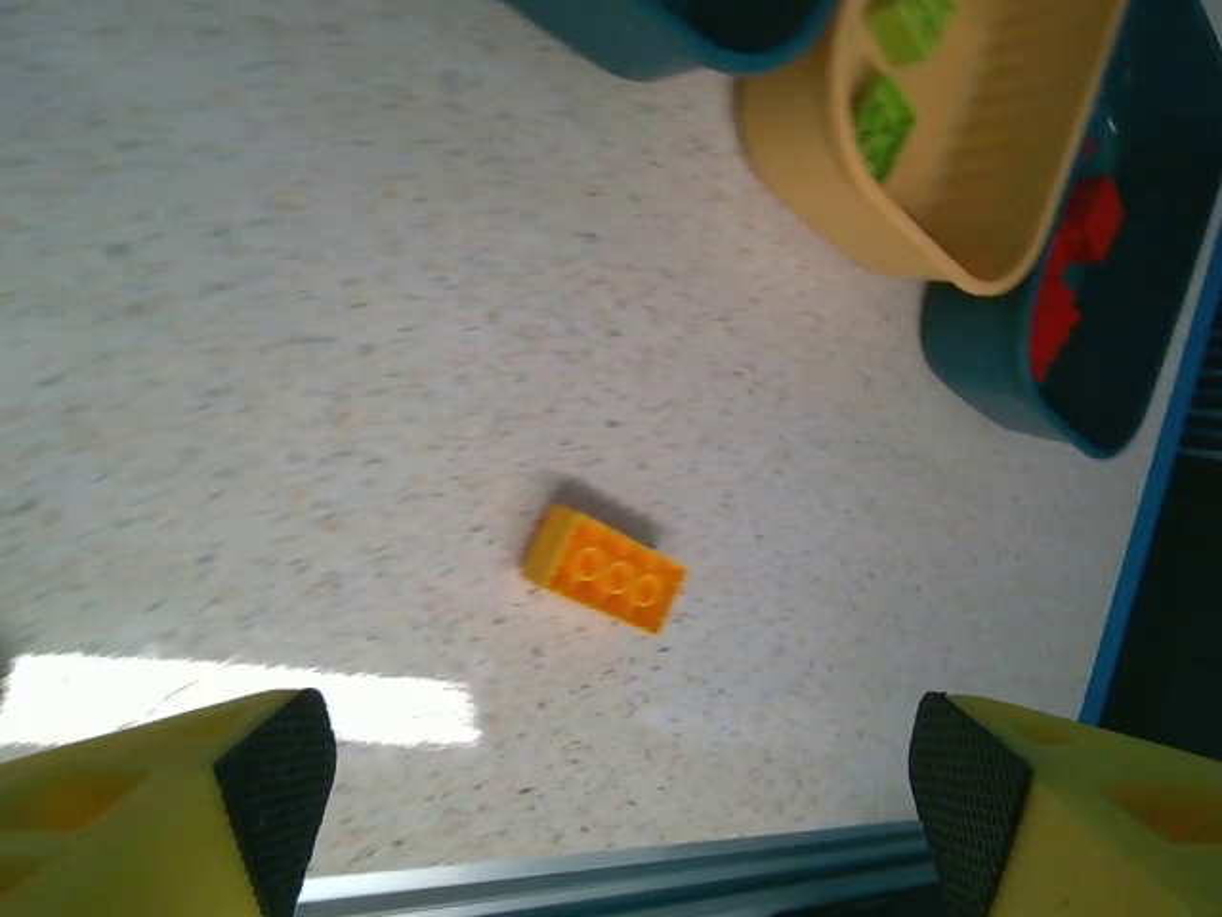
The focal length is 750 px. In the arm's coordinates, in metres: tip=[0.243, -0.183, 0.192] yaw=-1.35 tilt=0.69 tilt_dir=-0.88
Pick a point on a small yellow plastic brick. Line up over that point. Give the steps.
Small yellow plastic brick: pixel (579, 558)
Where the gripper would land: (290, 482)
Offset right in the image ≈ 0.096 m
Offset up in the image ≈ -0.037 m
Image right, in the arm's axes = (cos(yaw), sin(yaw)) = (cos(-1.35), sin(-1.35)) = (0.219, -0.976)
Image up, in the arm's axes = (-sin(yaw), cos(yaw)) = (0.976, 0.219)
Move = offset right · image right + offset up · image up = 0.096 · (0.219, -0.976) + (-0.037) · (0.976, 0.219) = (-0.015, -0.102) m
New position = tip + move = (0.243, -0.183) + (-0.015, -0.102) = (0.228, -0.285) m
Distance to move = √((-0.015)² + (-0.102)²) = 0.103 m
Lined up before the move (within 0.02 m)? 0.103 ≥ 0.02, so no
